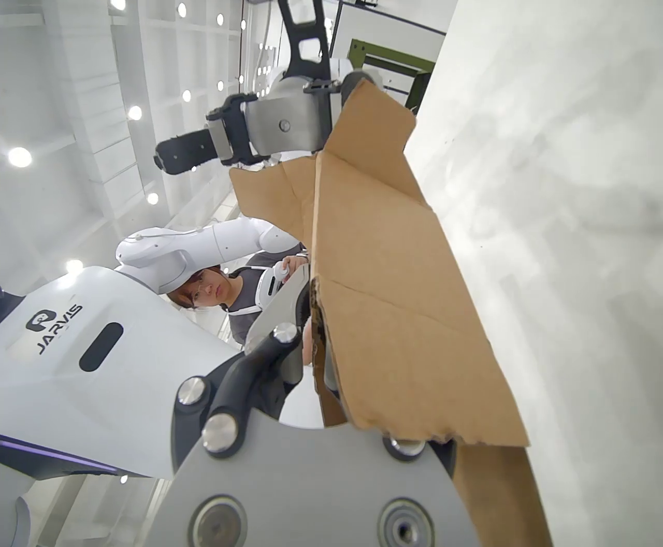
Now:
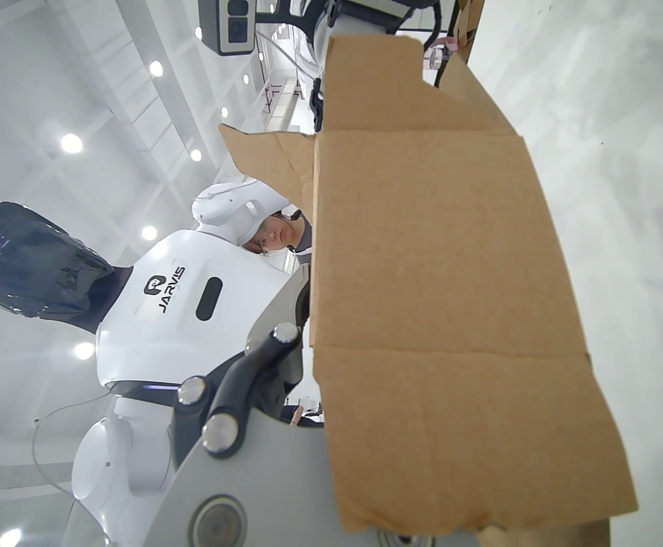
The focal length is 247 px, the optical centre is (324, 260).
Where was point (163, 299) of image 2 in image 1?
[45, 338]
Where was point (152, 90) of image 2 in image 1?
[124, 130]
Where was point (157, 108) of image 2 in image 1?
[125, 146]
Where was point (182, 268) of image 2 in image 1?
[79, 307]
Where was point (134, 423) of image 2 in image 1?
out of view
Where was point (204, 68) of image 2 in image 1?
[184, 127]
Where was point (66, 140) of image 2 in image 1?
[15, 152]
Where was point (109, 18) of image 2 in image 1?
[101, 57]
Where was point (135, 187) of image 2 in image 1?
[73, 216]
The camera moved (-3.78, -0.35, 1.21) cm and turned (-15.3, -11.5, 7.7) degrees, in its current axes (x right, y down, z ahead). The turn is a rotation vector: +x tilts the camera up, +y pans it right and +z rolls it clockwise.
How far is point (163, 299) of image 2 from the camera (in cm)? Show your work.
Same point in image 1: (45, 338)
Lens distortion: too large to triangulate
Depth: about 34.1 cm
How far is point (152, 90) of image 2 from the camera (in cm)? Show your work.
Same point in image 1: (124, 130)
Lens distortion: too large to triangulate
Depth: about 417.1 cm
